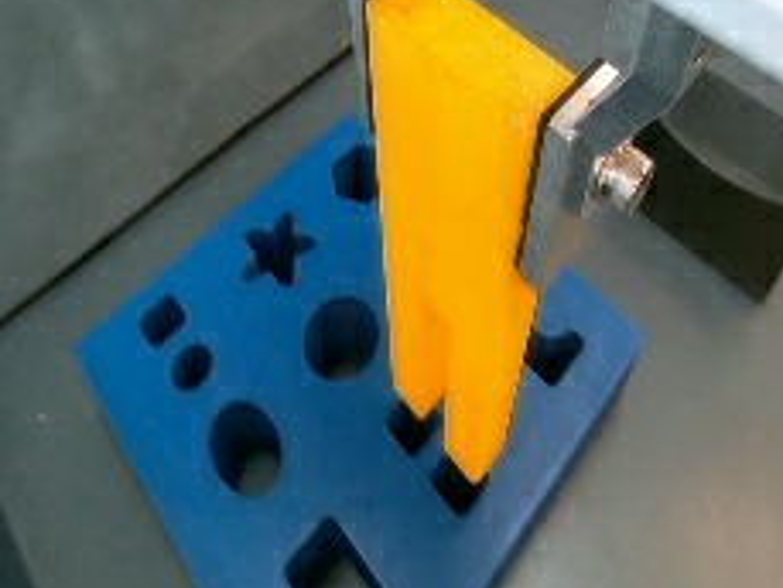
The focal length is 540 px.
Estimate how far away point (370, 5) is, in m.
0.134
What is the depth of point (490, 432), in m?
0.203
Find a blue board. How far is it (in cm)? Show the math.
Position in the image: (247, 391)
Edges: (137, 294), (509, 555)
Apparent size = sqrt((509 - 137)^2 + (555 - 294)^2) = 454 px
Physical size: about 23.5 cm
Depth = focal length * physical size / apparent size = 540 * 23.5 / 454 = 28.0 cm
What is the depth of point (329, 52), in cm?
48.1
